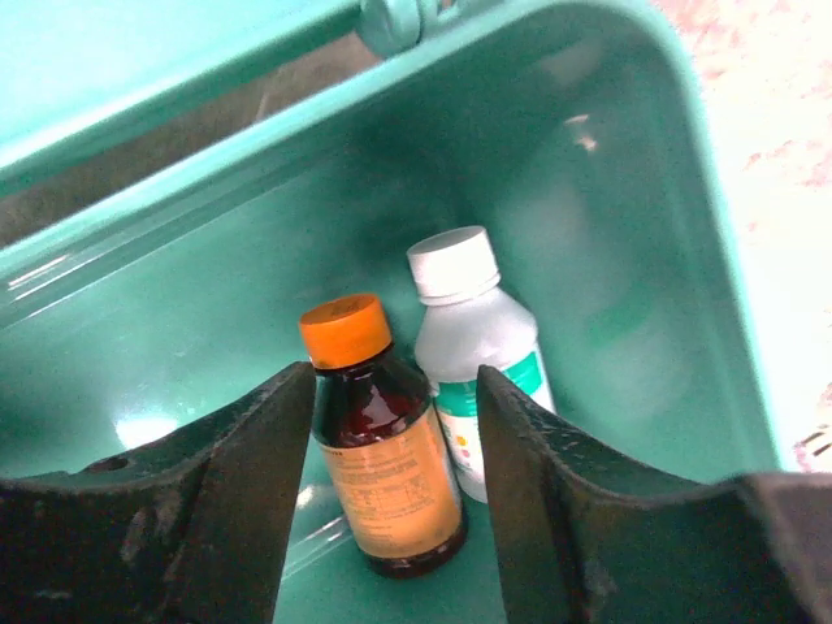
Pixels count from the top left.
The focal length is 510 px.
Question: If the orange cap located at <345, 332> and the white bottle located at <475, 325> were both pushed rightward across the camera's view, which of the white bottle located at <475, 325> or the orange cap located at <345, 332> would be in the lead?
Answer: the white bottle

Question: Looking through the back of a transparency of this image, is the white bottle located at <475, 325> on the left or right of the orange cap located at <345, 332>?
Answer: left

